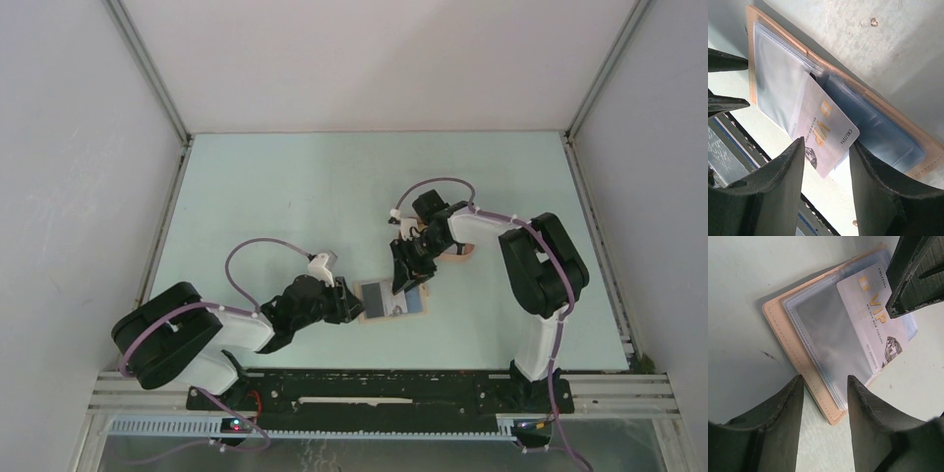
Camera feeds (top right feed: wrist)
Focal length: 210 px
In gripper-forward terms, how far away is the pale VIP credit card at column 823, row 129 from the tips? Roughly is fine.

8 mm

